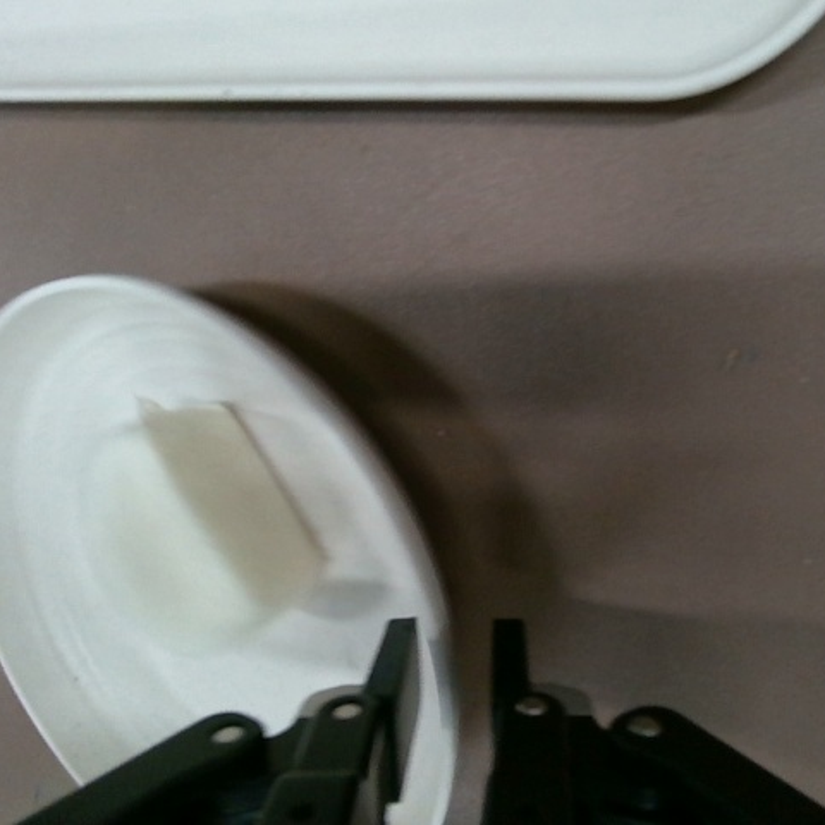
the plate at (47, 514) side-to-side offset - left 15 cm
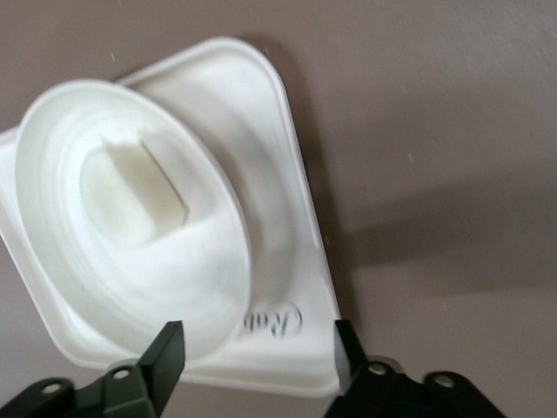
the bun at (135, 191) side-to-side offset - left 7 cm
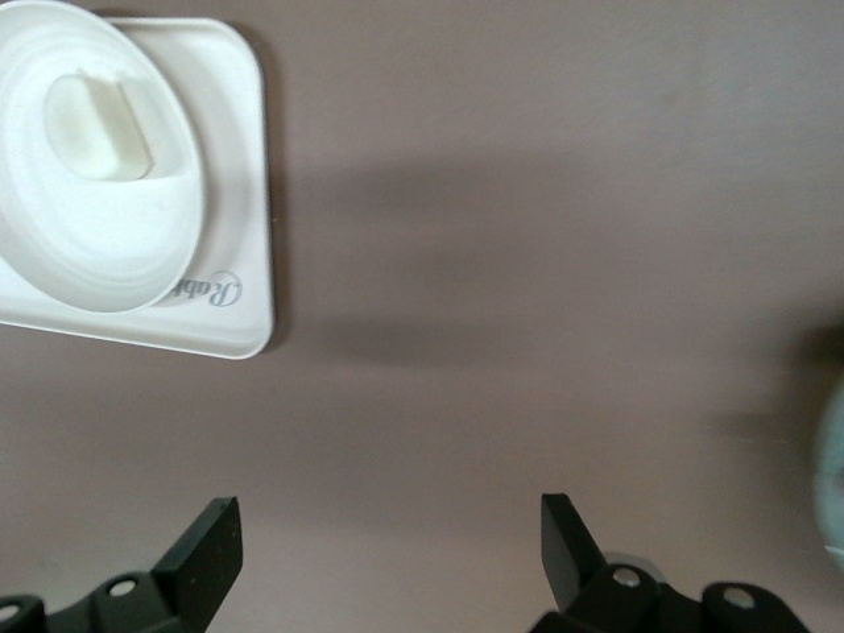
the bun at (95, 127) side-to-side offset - left 19 cm
